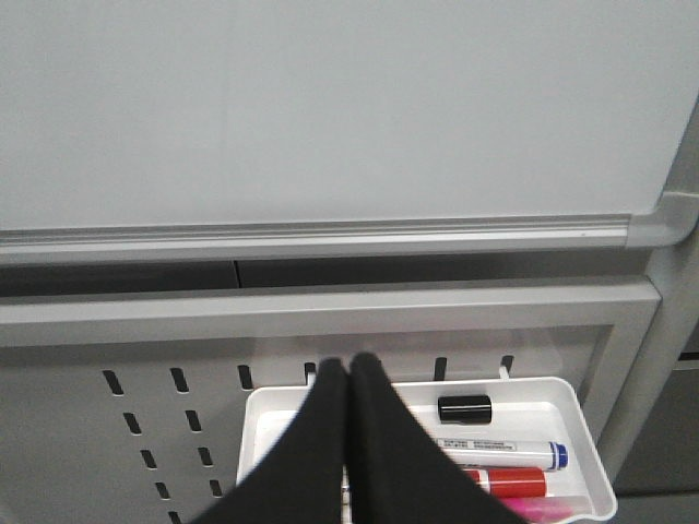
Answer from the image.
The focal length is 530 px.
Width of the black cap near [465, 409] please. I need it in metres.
0.017 m
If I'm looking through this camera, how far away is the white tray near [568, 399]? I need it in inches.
12.7 in
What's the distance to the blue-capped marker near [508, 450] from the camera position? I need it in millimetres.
305 mm
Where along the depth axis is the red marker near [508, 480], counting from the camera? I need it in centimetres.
29.0 cm
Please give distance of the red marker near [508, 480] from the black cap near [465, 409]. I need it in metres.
0.050 m
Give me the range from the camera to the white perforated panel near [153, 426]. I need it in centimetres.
35.5 cm
